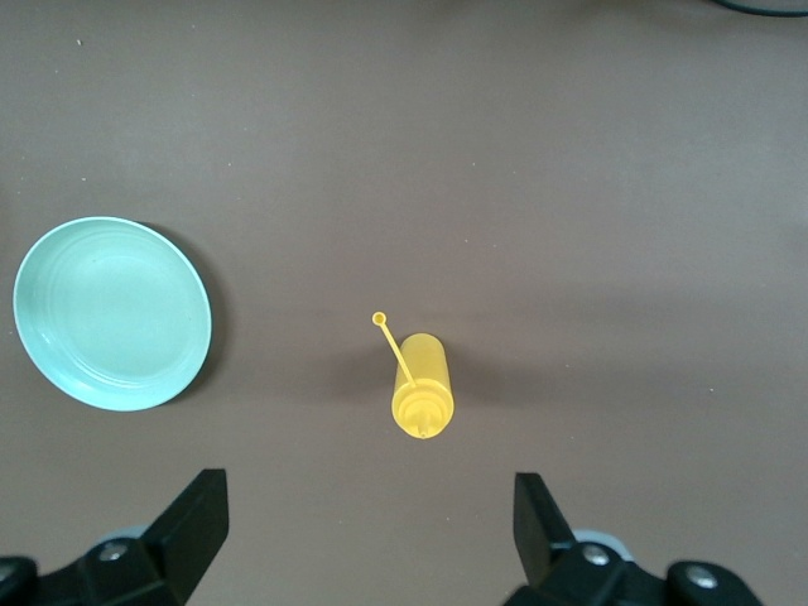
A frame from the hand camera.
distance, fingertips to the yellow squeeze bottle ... 19.8 cm.
